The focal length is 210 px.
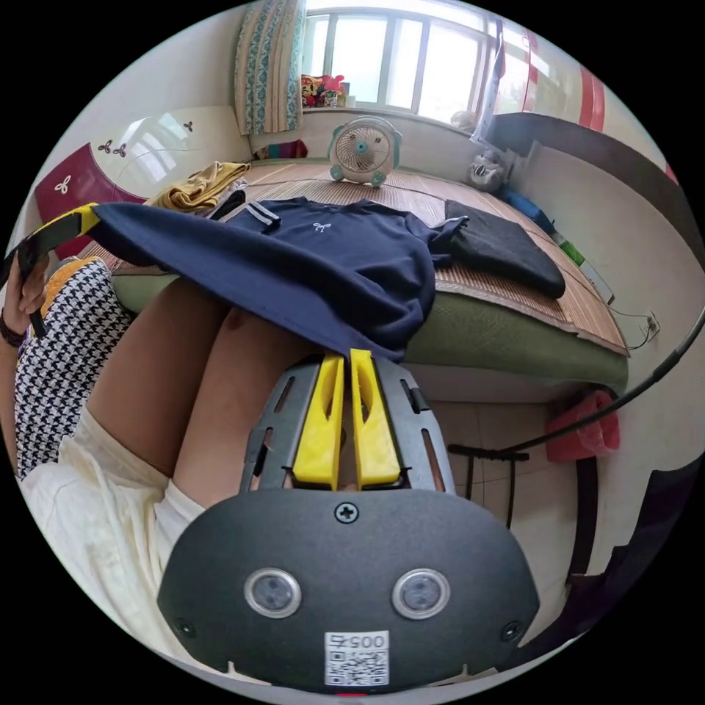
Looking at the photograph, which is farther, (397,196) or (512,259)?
(397,196)

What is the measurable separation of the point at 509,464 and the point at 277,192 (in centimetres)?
148.2

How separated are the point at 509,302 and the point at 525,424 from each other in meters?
0.796

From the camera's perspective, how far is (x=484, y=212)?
523 mm

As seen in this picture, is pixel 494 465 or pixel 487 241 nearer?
pixel 487 241

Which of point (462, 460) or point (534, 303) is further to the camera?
point (462, 460)

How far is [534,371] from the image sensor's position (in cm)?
38.7

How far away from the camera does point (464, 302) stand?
0.353 meters

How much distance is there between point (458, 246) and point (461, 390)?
54.5cm

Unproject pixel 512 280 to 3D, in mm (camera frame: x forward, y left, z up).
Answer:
(397, -391, 186)

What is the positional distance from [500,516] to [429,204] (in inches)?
50.60

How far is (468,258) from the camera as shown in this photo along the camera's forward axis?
375mm

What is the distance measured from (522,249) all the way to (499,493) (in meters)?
0.912

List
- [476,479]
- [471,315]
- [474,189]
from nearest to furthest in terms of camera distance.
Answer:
[471,315] < [476,479] < [474,189]

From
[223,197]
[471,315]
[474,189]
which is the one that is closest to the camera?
[471,315]

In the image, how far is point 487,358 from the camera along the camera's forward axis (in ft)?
1.273

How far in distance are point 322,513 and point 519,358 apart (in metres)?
0.502

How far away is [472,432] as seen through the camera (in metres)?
0.751

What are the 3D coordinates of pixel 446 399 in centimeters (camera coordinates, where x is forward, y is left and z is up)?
(79.7, -38.8, -18.0)

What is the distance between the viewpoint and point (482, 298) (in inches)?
13.76

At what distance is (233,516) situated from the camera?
0.136ft

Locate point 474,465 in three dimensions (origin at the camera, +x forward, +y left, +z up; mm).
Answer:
(681, -487, -443)

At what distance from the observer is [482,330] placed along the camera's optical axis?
0.362 metres
